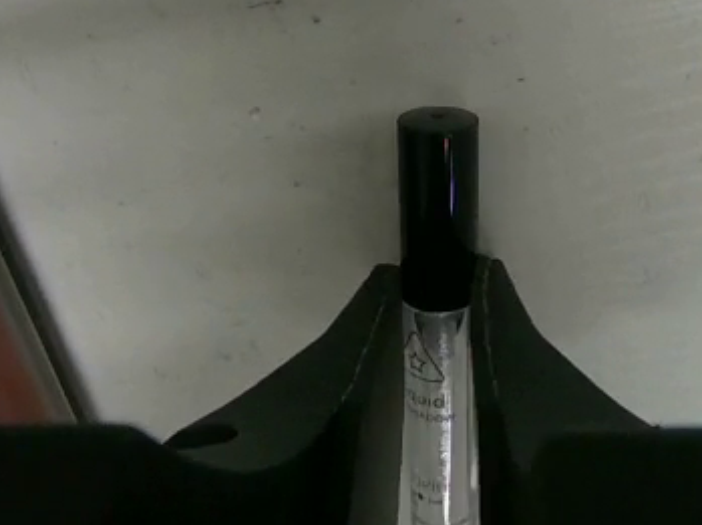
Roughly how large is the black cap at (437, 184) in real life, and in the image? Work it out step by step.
Real size ≈ 3.5 cm
Opposite edges: (437, 107), (437, 310)
Size in pixels = 310 − 107 = 203 px
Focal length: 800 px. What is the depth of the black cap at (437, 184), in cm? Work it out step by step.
Distance = focal length × real size ÷ size in pixels = 800 × 3.5 ÷ 203 = 13.8 cm
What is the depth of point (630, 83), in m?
0.13
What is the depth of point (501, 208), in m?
0.15
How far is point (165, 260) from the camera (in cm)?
15.8
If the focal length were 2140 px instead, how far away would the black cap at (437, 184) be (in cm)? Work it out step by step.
Distance = focal length × real size ÷ size in pixels = 2140 × 3.5 ÷ 203 = 36.9 cm
